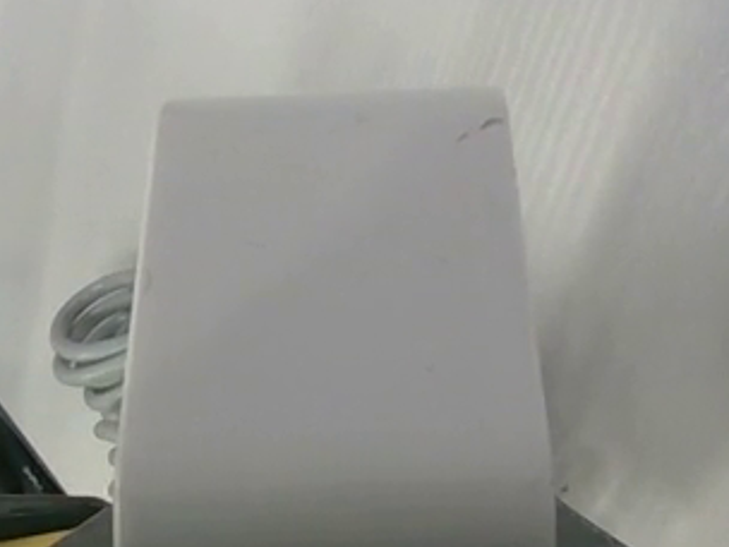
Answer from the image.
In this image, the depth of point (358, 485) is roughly 2.8 inches.
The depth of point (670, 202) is 9.3 inches.
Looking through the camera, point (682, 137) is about 9.2 inches away.
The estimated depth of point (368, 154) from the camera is 3.4 inches.
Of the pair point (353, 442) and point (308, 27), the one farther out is point (308, 27).
